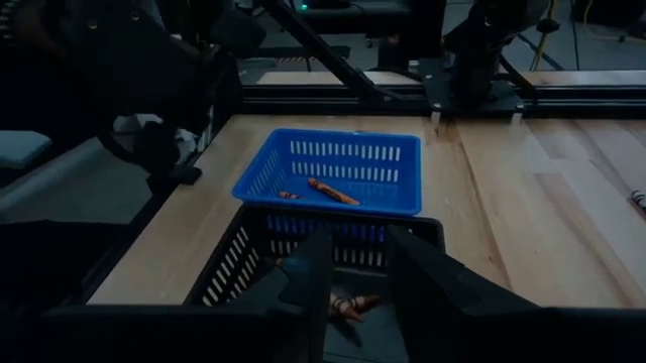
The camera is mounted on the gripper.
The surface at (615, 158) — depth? About 37.0 centimeters
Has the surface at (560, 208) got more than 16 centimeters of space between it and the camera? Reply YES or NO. YES
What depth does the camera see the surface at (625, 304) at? About 23.5 centimeters
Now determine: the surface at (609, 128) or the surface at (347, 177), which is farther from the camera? The surface at (609, 128)
